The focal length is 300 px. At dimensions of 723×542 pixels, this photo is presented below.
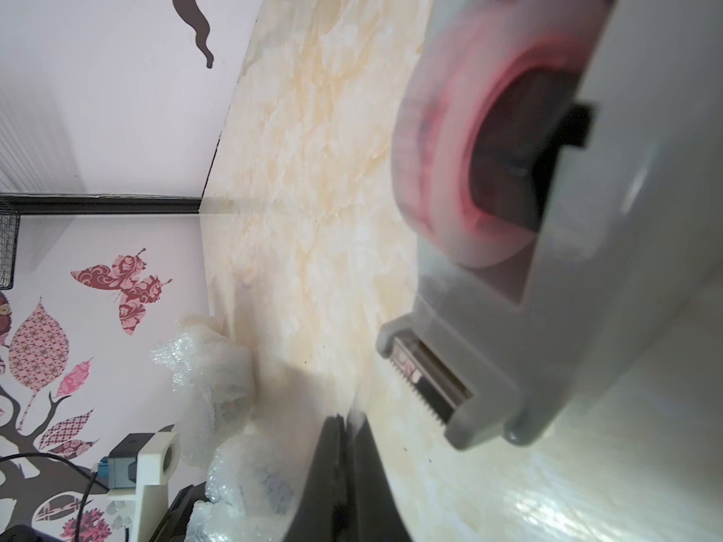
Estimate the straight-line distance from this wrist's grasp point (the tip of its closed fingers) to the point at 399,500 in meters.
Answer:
0.108

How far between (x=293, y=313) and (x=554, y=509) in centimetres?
22.5

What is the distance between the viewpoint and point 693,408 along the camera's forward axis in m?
0.077

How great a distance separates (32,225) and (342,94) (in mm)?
818

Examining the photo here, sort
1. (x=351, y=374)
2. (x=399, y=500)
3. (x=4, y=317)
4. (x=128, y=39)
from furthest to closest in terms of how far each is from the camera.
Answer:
(x=4, y=317)
(x=128, y=39)
(x=351, y=374)
(x=399, y=500)

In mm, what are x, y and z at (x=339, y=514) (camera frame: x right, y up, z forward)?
(-5, -47, 64)

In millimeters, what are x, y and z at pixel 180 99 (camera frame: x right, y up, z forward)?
(-277, 245, 446)

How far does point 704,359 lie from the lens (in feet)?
0.244

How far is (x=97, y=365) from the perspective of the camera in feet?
2.139

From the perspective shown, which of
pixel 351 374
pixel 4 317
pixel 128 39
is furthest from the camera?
pixel 4 317

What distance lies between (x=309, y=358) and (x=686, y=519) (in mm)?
221

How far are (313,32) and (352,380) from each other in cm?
23.1

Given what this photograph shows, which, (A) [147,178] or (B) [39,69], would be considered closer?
(B) [39,69]

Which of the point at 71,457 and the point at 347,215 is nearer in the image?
the point at 347,215

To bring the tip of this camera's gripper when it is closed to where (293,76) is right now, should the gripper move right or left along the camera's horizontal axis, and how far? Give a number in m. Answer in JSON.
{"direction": "left", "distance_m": 0.053}

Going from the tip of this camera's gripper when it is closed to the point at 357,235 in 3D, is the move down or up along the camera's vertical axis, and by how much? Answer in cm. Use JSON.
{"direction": "up", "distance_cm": 6.9}

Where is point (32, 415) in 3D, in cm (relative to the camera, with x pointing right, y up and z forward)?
(-66.2, -27.2, 58.7)

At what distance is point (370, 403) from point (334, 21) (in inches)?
8.88

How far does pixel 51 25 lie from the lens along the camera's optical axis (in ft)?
1.032

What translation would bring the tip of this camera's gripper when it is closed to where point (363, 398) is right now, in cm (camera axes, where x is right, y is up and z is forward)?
(0.5, -2.7, 10.0)

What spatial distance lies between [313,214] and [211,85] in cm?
33.9

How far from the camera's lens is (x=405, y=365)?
3.68 inches

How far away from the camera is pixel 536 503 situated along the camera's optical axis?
111 millimetres

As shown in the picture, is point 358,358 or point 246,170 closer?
point 358,358

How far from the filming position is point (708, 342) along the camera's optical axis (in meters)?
0.074

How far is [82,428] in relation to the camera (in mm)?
624

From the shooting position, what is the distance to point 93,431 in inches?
24.91
